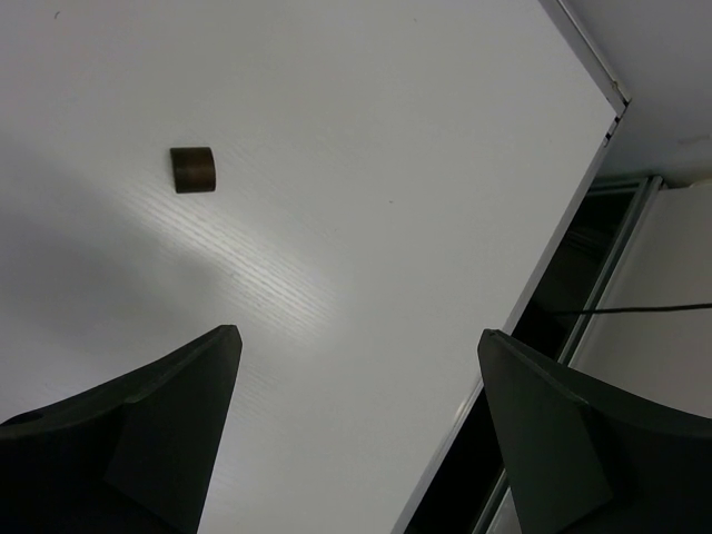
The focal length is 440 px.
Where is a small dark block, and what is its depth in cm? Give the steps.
Position in the image: (193, 169)
Edge pixels: (191, 147), (195, 192)
Apparent size = √((195 - 191)² + (192 - 147)²) = 45 px
Physical size ≈ 3.4 cm
Distance = focal length · physical size / apparent size = 440 · 3.4 / 45 = 33.2 cm
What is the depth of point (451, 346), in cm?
47.1
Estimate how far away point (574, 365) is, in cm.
63.7
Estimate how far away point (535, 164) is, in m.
0.51
